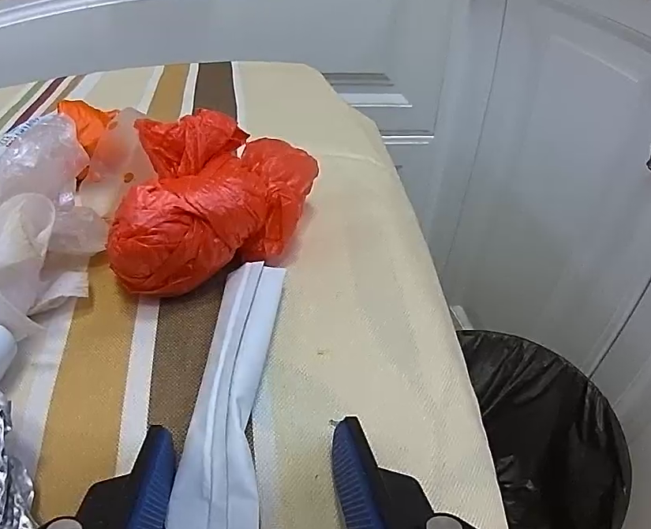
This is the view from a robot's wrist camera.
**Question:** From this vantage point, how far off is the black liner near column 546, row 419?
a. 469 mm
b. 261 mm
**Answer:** a

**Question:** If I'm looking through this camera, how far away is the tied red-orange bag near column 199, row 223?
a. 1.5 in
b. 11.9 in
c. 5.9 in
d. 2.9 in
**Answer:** c

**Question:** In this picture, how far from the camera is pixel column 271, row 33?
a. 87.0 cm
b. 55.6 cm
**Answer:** b

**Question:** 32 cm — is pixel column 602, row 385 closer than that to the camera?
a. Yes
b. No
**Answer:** b

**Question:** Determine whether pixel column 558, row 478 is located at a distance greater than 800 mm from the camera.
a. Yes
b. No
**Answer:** b

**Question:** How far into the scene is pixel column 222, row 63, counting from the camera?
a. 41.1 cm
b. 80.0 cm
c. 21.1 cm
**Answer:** a

